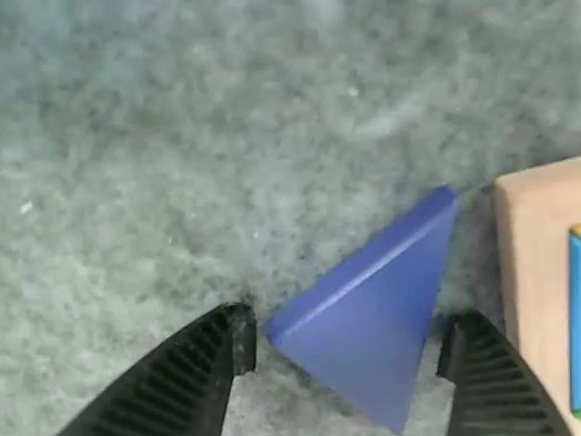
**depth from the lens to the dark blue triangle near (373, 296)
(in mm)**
110

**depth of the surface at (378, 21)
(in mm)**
90

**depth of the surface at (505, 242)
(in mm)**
103

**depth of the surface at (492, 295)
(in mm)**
115

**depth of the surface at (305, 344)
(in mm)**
116

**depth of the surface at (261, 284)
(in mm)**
115

